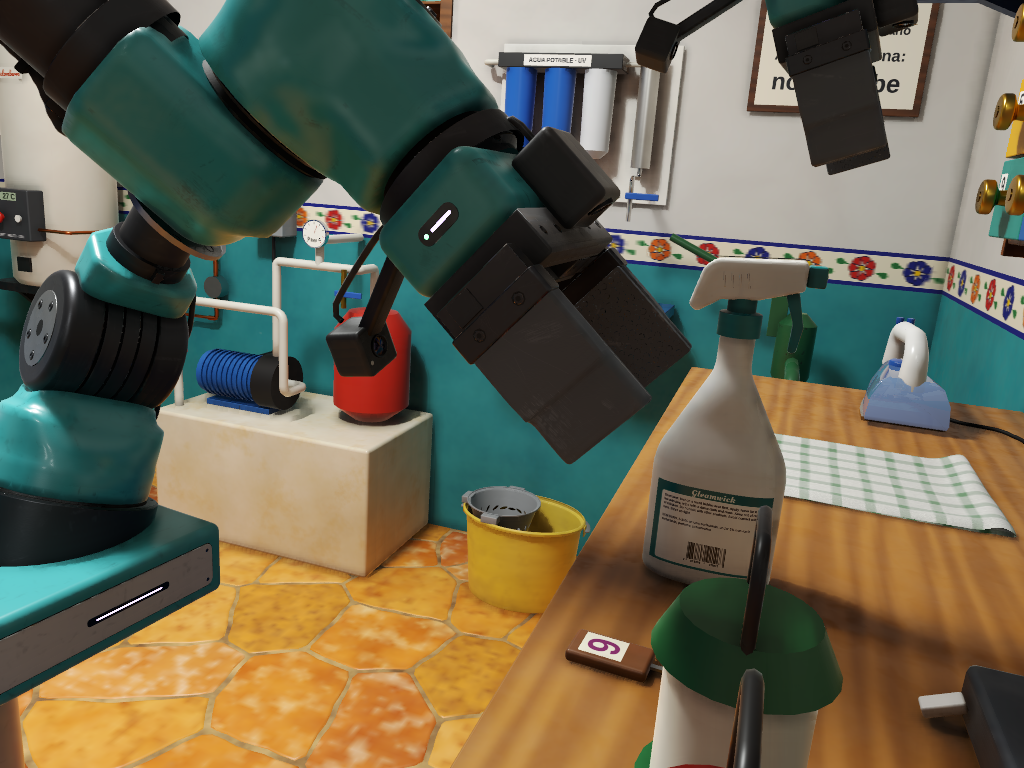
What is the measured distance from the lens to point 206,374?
100.91 inches

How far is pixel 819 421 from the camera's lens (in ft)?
3.803

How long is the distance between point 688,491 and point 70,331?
59.2cm

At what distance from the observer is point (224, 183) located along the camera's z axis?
31.6 centimetres

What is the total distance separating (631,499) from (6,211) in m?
2.657

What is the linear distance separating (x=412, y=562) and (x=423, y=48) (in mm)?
2329

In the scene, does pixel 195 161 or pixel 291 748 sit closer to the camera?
pixel 195 161

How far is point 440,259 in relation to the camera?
0.285 m

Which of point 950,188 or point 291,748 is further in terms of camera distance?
point 950,188

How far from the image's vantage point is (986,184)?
2.769 ft

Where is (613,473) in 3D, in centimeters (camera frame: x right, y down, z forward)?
(33.2, 29.3, 251.6)

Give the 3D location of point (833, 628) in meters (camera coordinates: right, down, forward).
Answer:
(0.245, 0.186, 0.586)

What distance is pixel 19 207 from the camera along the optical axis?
8.448 feet

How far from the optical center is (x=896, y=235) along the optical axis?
2100mm

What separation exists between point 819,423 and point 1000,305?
0.685m

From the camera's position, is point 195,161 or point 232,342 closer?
point 195,161

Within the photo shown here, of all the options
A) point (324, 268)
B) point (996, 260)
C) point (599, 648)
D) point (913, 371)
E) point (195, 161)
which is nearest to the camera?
point (195, 161)

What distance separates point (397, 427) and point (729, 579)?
86.56 inches

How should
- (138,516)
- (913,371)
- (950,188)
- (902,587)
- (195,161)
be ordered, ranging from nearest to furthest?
(195,161) < (902,587) < (138,516) < (913,371) < (950,188)

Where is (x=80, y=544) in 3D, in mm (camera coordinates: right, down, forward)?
(-415, 154, 739)

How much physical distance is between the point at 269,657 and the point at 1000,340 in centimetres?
181.4

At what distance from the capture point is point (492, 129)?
0.300 meters

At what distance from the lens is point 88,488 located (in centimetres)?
75.0
